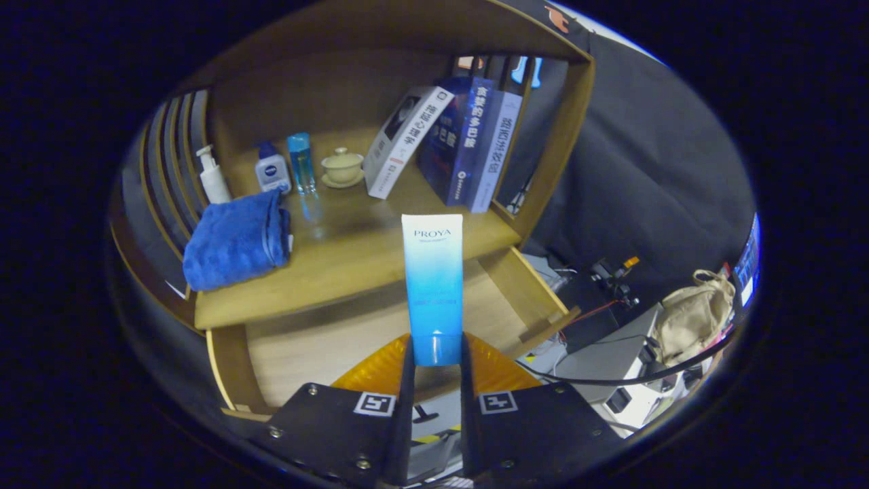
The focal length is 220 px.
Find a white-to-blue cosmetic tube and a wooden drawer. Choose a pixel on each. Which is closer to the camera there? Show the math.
White-to-blue cosmetic tube: at (433, 285), depth ≈ 13.7 cm
Wooden drawer: at (318, 347), depth ≈ 27.1 cm
Depths: 13.7 < 27.1
Answer: white-to-blue cosmetic tube
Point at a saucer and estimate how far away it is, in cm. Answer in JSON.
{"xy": [352, 183], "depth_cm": 38.4}
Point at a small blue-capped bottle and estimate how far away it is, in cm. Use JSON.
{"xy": [273, 170], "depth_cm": 29.4}
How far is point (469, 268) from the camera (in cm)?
42.5
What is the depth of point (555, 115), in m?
0.630
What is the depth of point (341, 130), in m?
0.361
